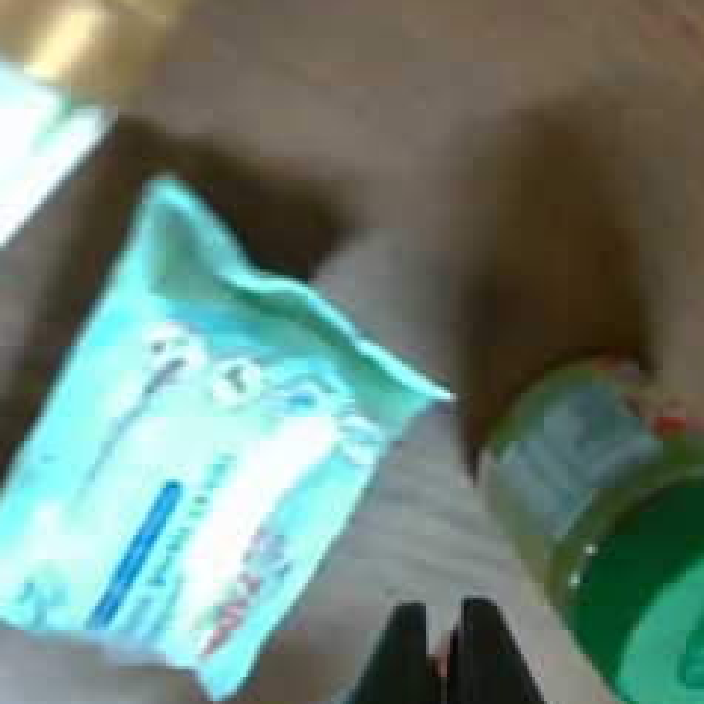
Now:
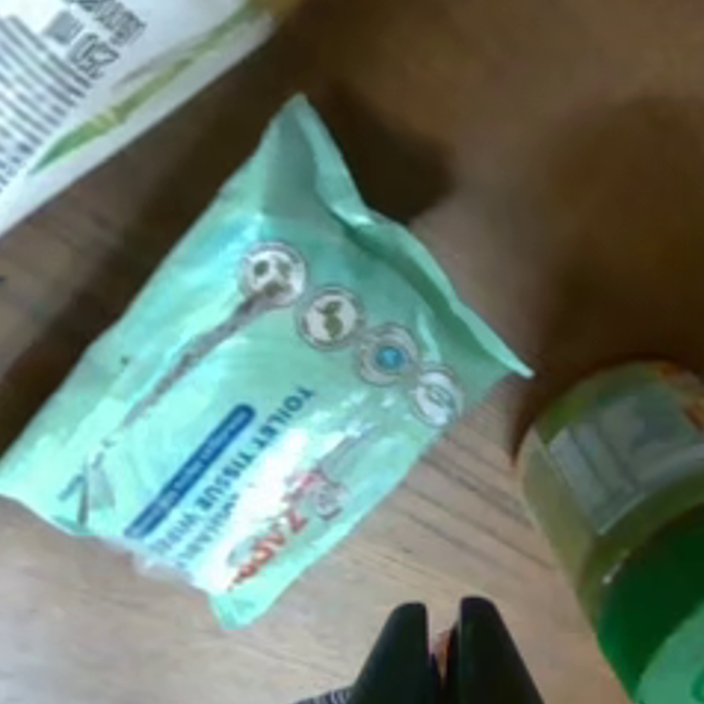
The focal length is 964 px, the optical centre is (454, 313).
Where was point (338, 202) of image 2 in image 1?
[224, 268]
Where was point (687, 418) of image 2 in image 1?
[628, 409]
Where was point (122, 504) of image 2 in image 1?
[78, 598]
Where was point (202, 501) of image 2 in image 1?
[154, 581]
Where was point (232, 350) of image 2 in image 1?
[147, 430]
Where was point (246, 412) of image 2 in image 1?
[176, 487]
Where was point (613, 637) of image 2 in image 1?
[587, 636]
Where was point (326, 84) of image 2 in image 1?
[194, 156]
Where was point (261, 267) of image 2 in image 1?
[158, 346]
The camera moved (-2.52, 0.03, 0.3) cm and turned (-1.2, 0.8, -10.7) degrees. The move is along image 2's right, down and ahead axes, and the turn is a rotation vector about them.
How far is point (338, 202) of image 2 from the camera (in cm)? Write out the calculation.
In image 1: (224, 268)
Lens distortion: small
Corrected for the turn = (224, 268) rotated by (1.2, -0.8, 10.7) degrees = (224, 204)
Parallax in x = 224 - 338 = -114 px
Pixels from centre = 224 - 454 = -230 px
Depth = (focal length * move right - pixels from centre * move ahead) / parallax = (964 * (-2.52) - (-230) * 0.3) / (-114) = (-2429.28 - (-69)) / (-114) = -2360.28 / (-114) = 20.7 cm
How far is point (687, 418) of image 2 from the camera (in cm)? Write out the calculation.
In image 1: (628, 409)
Lens distortion: small
Corrected for the turn = (628, 409) rotated by (1.2, -0.8, 10.7) degrees = (595, 418)
Parallax in x = 595 - 687 = -92 px
Pixels from centre = 595 - 454 = 141 px
Depth = (focal length * move right - pixels from centre * move ahead) / parallax = (964 * (-2.52) - 141 * 0.3) / (-92) = (-2429.28 - 42.3) / (-92) = -2471.58 / (-92) = 26.9 cm
